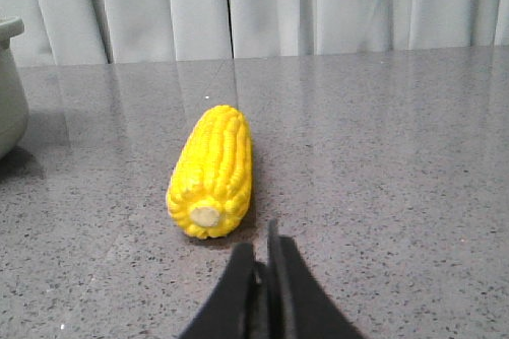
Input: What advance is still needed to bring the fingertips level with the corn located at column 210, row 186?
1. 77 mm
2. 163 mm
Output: 2. 163 mm
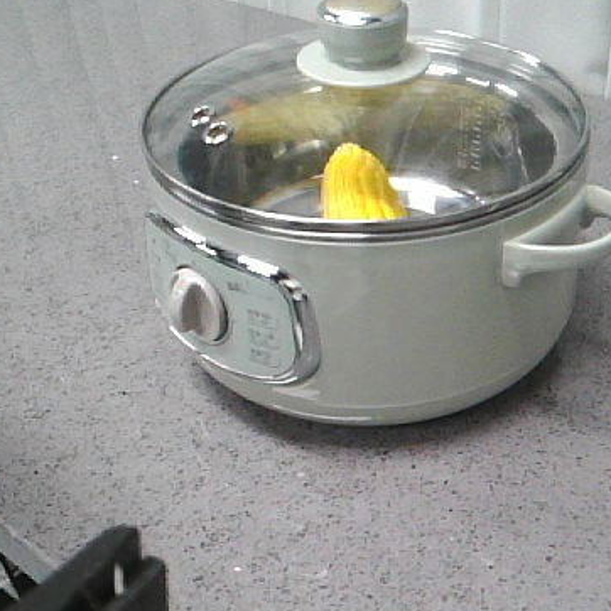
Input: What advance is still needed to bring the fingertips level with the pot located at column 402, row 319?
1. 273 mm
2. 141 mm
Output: 1. 273 mm
